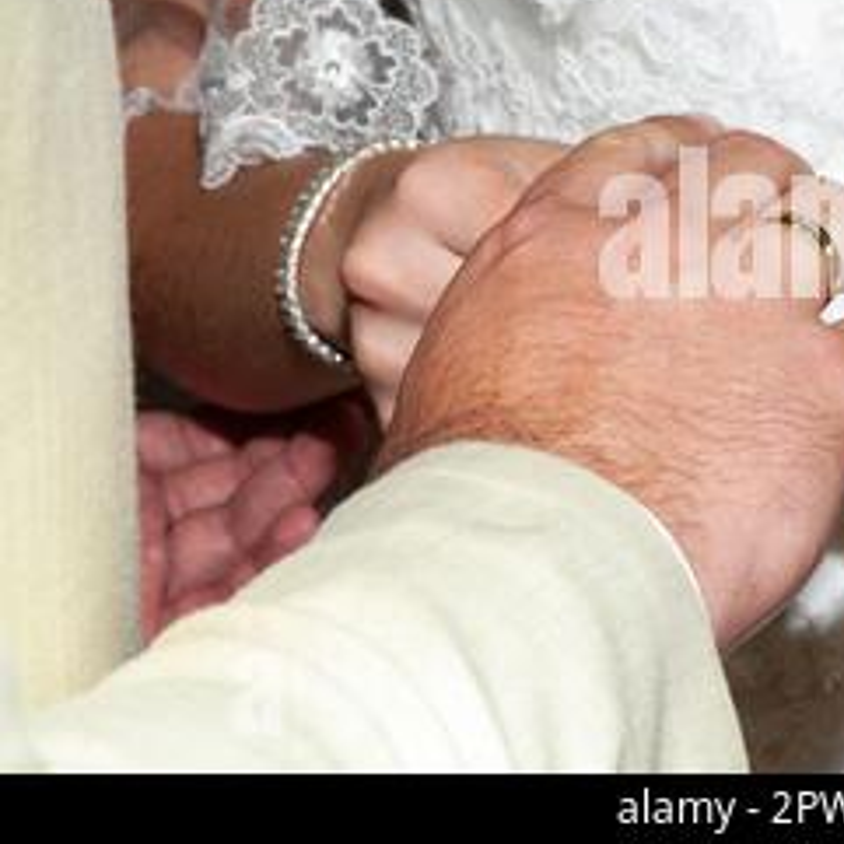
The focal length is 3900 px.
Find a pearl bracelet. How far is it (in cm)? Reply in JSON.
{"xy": [299, 239], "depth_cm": 103.9}
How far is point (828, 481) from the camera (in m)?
0.808
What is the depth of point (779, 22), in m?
1.048
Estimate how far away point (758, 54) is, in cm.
104.7
